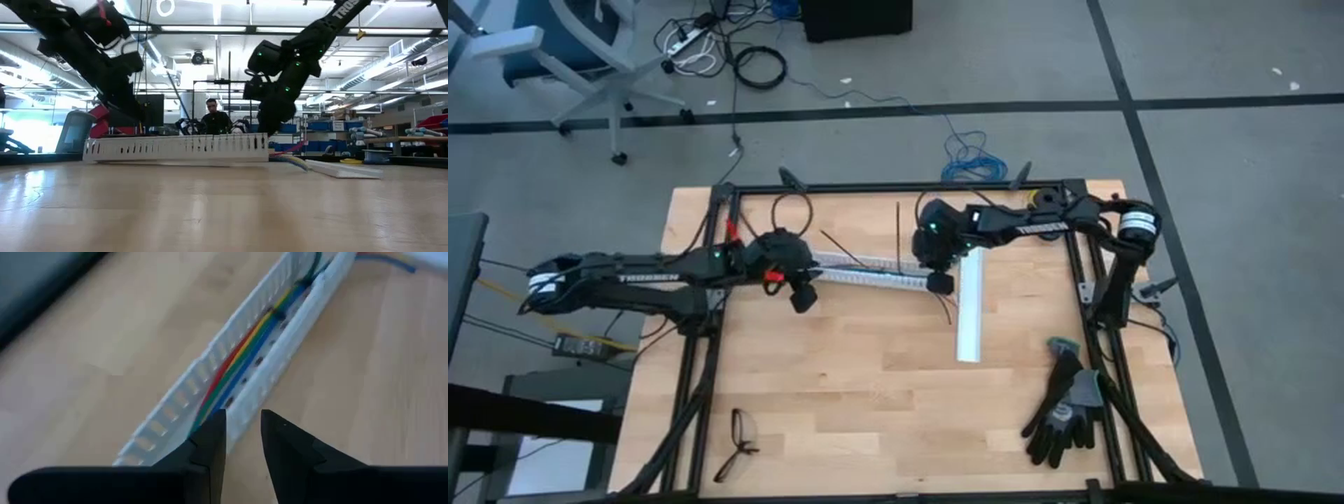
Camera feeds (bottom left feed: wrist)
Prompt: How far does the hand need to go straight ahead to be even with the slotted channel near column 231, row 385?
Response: 101 mm

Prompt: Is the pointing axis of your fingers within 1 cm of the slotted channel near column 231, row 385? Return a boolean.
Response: false

